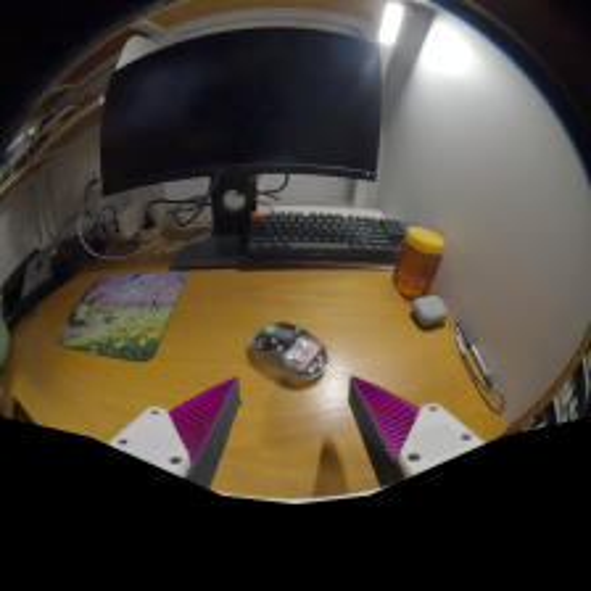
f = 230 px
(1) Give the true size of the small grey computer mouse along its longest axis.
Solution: ~94 millimetres
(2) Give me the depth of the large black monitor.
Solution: ~276 millimetres
